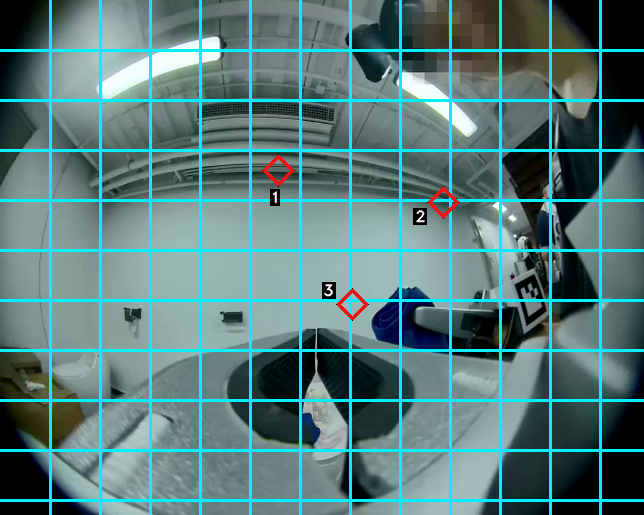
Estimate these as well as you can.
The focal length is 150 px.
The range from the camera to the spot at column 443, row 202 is 8.1 feet.
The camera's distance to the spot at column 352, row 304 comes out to 4.7 feet.
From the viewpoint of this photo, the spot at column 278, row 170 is 5.3 feet away.
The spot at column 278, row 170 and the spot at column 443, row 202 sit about 10.3 feet from each other.
